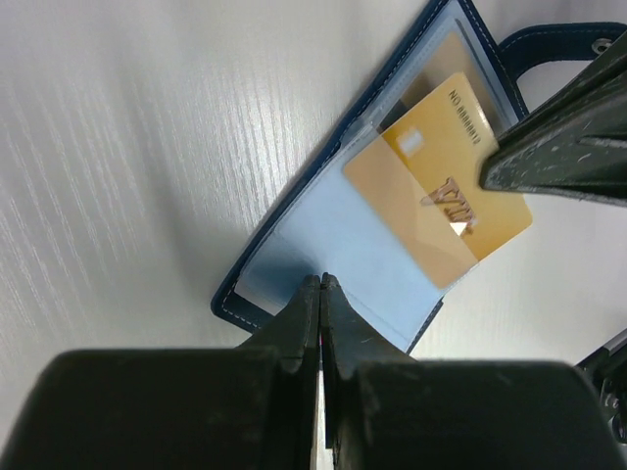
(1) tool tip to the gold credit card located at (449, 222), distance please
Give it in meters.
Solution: 0.061m
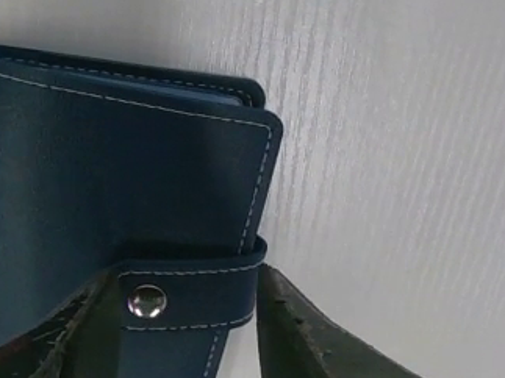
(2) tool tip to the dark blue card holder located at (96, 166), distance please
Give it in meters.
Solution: 0.036m
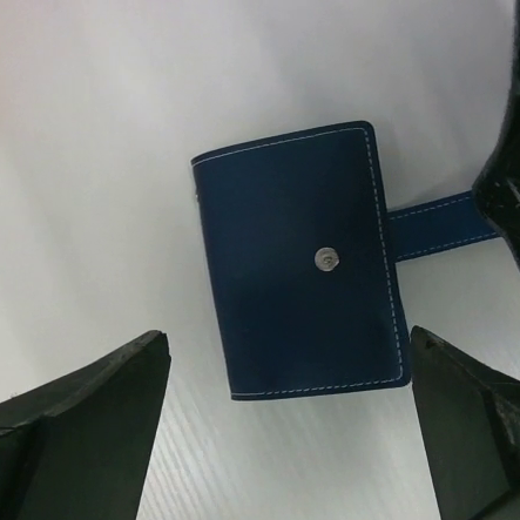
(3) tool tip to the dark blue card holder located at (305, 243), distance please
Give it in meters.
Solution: 0.046m
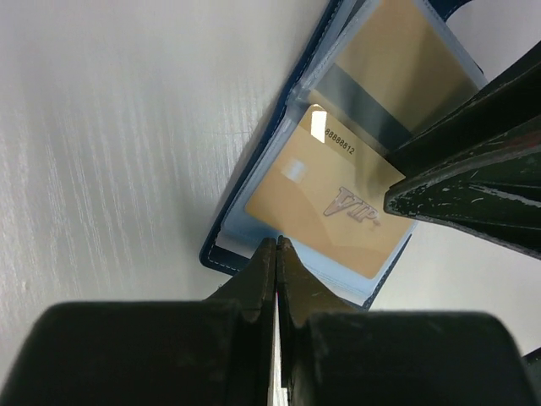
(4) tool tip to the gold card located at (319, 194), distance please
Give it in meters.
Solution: 0.030m
